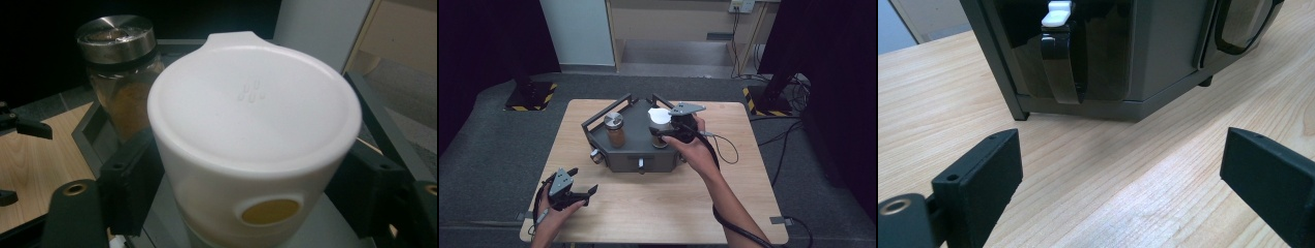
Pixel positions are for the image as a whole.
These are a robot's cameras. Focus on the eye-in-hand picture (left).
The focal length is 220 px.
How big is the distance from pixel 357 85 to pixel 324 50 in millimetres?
1705

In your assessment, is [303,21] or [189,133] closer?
[189,133]

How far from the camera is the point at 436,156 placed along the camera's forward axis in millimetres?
1267

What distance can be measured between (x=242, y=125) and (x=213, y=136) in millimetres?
10

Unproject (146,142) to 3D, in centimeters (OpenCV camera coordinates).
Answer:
(-2.6, 0.7, 8.1)

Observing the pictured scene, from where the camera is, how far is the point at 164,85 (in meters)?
0.077

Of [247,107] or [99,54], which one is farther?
[99,54]

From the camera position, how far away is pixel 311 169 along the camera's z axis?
61 mm

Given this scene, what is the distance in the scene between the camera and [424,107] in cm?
155.6

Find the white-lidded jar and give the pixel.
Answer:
(253, 155)

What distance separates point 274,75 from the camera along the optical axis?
0.283 feet

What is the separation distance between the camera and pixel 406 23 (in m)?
1.174

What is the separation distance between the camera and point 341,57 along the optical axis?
5.176ft

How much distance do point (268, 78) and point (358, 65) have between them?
2072 mm

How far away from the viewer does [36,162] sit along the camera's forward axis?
34.1 cm

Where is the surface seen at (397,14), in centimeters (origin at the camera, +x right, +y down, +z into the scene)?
(96.7, -59.2, 120.2)

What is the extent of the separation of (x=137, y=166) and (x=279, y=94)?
0.054m
